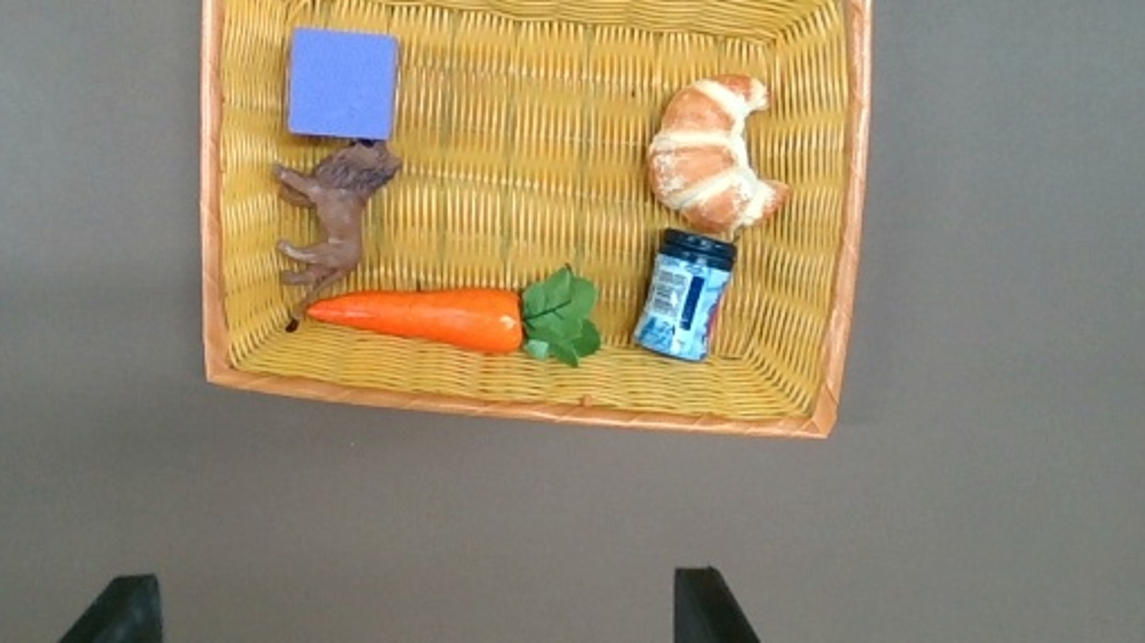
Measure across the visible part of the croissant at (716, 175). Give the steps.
Real size ~ 9.5 cm
Opposite edges: (696, 84), (730, 233)
Size in the image = sqrt((730 - 696)**2 + (233 - 84)**2) = 153 px
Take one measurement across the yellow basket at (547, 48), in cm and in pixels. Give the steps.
Real size ~ 39.3 cm
Opposite edges: (204, 153), (861, 201)
Size in the image = sqrt((861 - 204)**2 + (201 - 153)**2) = 659 px
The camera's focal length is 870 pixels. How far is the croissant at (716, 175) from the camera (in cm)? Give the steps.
Distance from the camera = focal length * real size / size in the image = 870 * 9.5 / 153 = 54.0 cm
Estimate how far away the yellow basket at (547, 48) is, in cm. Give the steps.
Distance from the camera = focal length * real size / size in the image = 870 * 39.3 / 659 = 51.9 cm
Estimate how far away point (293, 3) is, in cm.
55.4
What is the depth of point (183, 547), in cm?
61.0
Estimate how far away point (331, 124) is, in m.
0.513
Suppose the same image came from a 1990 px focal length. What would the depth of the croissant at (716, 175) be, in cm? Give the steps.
Distance from the camera = focal length * real size / size in the image = 1990 * 9.5 / 153 = 123.6 cm
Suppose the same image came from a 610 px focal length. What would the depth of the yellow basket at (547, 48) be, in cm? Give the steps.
Distance from the camera = focal length * real size / size in the image = 610 * 39.3 / 659 = 36.4 cm
